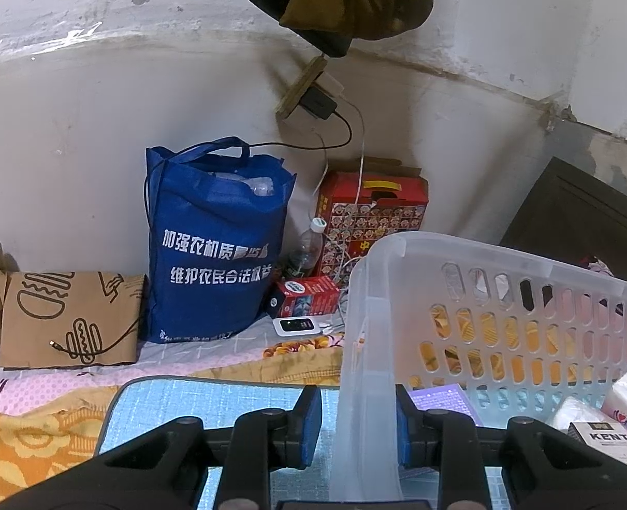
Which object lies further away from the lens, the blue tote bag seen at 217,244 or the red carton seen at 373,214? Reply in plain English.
That's the red carton.
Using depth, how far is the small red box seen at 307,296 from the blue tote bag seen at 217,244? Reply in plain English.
I'd say 26.1 cm.
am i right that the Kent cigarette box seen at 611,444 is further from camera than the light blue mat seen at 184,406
no
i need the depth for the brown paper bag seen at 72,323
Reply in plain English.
It's roughly 62.2 cm from the lens.
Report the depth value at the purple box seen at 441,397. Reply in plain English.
About 18.9 cm.
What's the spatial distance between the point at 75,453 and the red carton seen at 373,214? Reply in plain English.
I get 73.6 cm.
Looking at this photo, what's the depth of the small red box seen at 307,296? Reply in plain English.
I'd say 81.9 cm.
